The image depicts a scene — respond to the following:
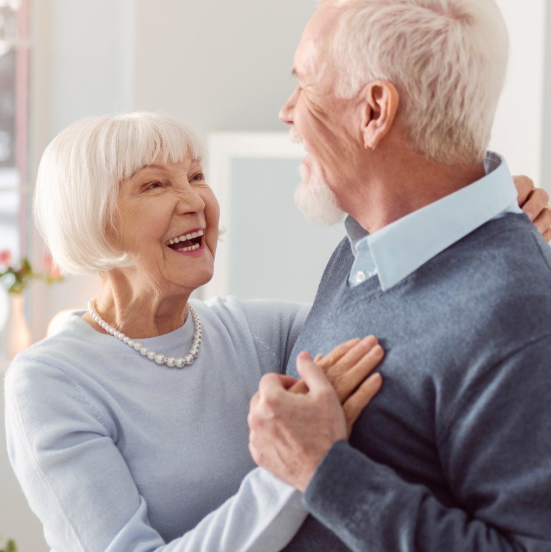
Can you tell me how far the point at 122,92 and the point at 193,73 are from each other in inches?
14.2

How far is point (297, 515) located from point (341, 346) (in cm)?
22

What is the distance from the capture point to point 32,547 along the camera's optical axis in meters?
3.92

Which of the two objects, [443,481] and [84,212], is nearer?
[443,481]

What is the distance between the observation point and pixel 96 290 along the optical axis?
3982 mm

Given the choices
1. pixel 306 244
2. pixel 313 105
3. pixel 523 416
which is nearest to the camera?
pixel 523 416

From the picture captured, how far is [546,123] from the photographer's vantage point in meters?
2.76

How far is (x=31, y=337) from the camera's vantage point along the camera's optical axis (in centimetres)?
413

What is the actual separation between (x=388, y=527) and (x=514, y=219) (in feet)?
1.49

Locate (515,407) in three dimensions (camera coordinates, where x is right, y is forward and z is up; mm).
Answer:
(274, 999, -150)

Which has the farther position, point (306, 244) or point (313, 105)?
point (306, 244)

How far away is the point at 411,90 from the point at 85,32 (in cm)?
321

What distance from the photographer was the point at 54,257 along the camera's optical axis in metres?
1.54

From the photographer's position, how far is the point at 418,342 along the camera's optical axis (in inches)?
43.5

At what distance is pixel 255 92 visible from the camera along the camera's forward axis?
12.6ft

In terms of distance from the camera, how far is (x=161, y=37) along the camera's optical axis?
369 cm

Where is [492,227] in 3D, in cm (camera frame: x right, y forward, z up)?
(29, 118, 7)

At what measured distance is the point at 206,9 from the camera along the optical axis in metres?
3.74

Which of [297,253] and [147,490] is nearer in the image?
[147,490]

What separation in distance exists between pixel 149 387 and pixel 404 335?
1.59ft

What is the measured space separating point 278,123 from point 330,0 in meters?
2.71

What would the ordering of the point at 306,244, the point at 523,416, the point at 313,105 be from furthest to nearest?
the point at 306,244, the point at 313,105, the point at 523,416

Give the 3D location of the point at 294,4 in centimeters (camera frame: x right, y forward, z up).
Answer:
(8, 390, 121)
